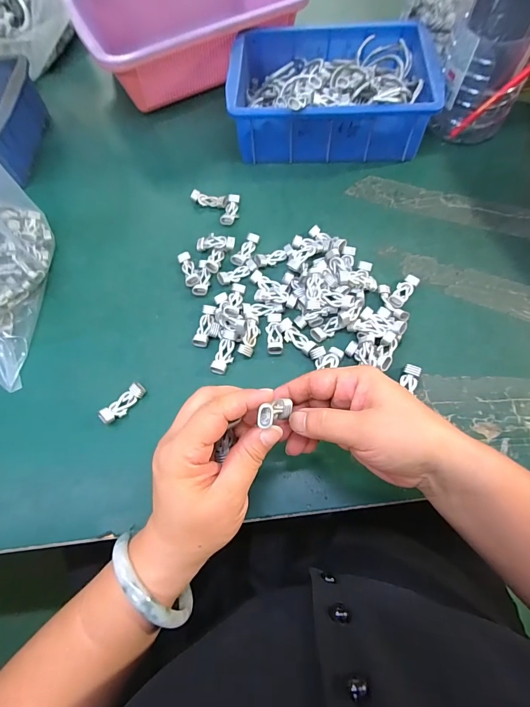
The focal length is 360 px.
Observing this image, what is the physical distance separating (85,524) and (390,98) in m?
0.517

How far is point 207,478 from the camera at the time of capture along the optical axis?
8.65 inches

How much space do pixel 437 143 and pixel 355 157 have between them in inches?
4.45

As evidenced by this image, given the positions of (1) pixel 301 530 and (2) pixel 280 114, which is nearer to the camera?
(1) pixel 301 530

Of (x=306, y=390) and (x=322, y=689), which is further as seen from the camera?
(x=306, y=390)

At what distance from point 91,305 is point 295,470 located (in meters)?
0.275

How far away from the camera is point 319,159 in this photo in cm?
45.6

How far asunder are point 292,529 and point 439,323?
249mm

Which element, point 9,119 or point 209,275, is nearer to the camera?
point 209,275

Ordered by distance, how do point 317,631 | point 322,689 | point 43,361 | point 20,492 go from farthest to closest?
point 43,361
point 20,492
point 317,631
point 322,689

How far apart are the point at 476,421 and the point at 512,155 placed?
360 millimetres

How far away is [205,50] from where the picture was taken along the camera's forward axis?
0.483 meters

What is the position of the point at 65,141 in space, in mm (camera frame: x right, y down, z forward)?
(-279, -297, 505)

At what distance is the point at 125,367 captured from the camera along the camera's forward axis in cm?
35.8

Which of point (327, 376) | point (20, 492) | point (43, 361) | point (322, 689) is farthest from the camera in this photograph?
point (43, 361)

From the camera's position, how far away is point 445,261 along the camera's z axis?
1.279 ft

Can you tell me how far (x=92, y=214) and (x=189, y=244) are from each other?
133 mm

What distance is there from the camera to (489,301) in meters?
0.365

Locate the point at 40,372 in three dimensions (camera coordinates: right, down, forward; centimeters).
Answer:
(-22.4, 1.9, 36.0)

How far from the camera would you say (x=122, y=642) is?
219mm

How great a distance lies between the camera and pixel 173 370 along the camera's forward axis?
0.352 meters

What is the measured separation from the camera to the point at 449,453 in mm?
221

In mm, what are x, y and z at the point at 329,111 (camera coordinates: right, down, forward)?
(72, -272, 404)
